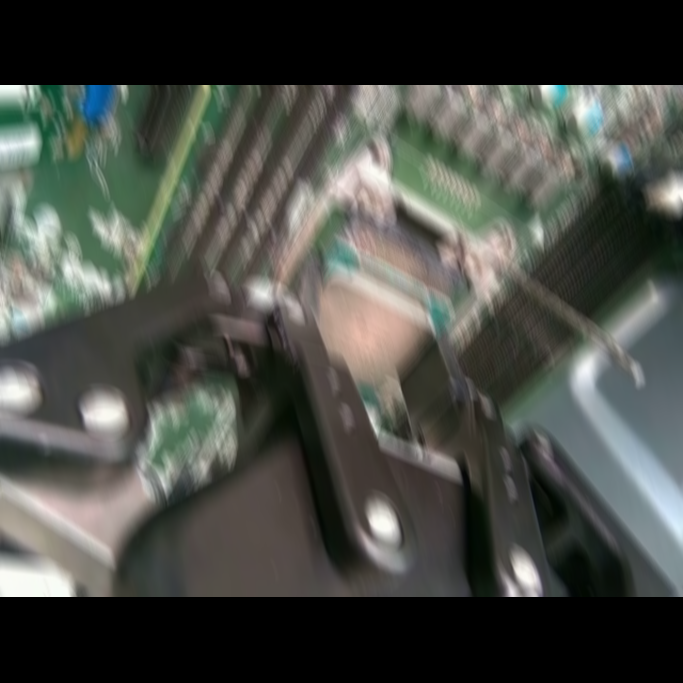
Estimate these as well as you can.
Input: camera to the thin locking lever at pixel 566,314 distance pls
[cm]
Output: 11.9 centimetres.
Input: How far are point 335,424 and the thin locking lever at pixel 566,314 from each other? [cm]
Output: 8.1 centimetres.
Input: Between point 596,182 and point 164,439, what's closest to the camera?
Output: Point 596,182.
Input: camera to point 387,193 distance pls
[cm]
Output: 14.3 centimetres.
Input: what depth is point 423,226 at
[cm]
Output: 15.5 centimetres.
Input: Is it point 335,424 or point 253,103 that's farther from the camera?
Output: Point 253,103.
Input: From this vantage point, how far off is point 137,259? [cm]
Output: 16.3 centimetres.
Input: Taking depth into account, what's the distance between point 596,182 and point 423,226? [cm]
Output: 6.1 centimetres.
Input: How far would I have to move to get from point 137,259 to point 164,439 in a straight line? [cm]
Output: 9.6 centimetres.
